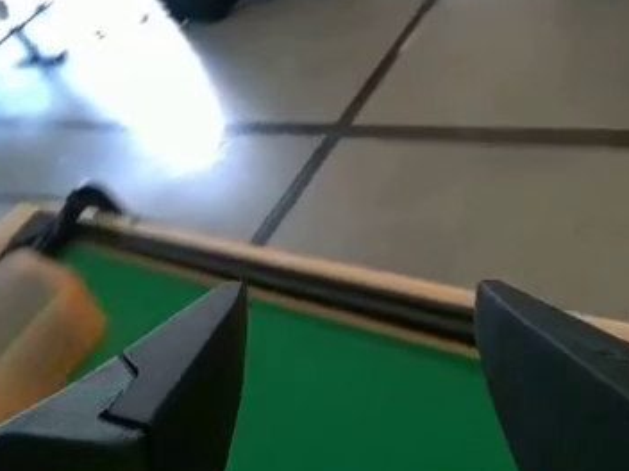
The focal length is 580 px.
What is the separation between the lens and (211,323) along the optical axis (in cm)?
8.6

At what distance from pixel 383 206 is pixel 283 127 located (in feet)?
2.46

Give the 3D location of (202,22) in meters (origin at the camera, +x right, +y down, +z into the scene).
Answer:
(-0.698, -1.337, 3.608)

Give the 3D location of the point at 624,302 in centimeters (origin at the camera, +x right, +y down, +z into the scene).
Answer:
(70.2, 15.1, 131.4)

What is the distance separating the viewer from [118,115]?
3190 millimetres

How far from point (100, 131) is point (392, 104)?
5.609ft

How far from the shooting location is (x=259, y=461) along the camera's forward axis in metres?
0.39

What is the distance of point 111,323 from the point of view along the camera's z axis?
547mm

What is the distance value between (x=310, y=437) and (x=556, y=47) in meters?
2.04

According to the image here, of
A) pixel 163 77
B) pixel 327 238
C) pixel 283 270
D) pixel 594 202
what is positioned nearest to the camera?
pixel 283 270

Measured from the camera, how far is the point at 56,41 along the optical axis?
4.40 metres

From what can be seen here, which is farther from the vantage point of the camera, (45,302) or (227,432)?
(45,302)

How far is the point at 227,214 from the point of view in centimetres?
218.1

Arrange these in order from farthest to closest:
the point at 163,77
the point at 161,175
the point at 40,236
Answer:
the point at 163,77 → the point at 161,175 → the point at 40,236

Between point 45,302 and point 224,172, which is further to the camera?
point 224,172

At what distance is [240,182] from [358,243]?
68.5 cm

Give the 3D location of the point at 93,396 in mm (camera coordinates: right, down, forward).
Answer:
(-24, 18, 65)

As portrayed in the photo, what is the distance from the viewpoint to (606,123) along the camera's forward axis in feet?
5.59

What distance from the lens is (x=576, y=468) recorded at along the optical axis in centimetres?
7.5

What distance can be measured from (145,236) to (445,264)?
1.12 m

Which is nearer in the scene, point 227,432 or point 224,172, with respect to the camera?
point 227,432

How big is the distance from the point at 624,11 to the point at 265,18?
190.3cm

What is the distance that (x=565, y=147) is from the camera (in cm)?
170.4
